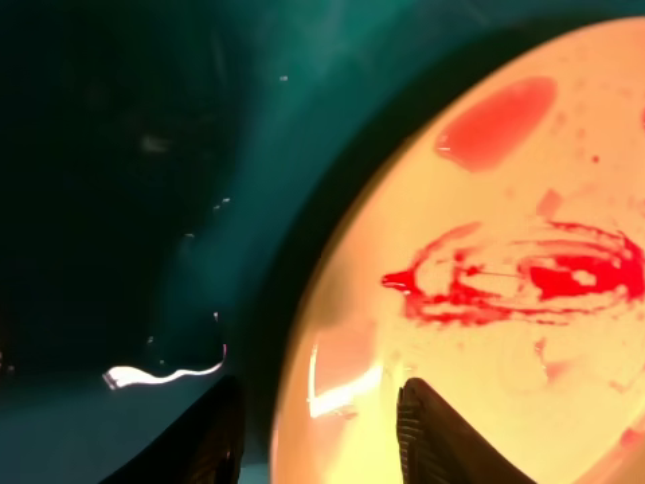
- Which is the more distant of the point at (117, 365) and the smeared plate at (536, 269)? Answer in JSON.
- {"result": "smeared plate at (536, 269)"}
- Tell me the distance from the viewpoint to the point at (297, 300). In inches, please. Answer in JSON.
- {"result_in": 3.8}
- Estimate the camera's range to the point at (321, 260). In inches, please. Answer in JSON.
- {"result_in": 3.7}
- So how far is the point at (321, 260) from the smeared plate at (536, 269)? In inches, please. Answer in JSON.
- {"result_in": 2.4}
- how far is it the point at (452, 112) to the point at (265, 141)
In inches, please. Answer in JSON.
- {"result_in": 1.6}
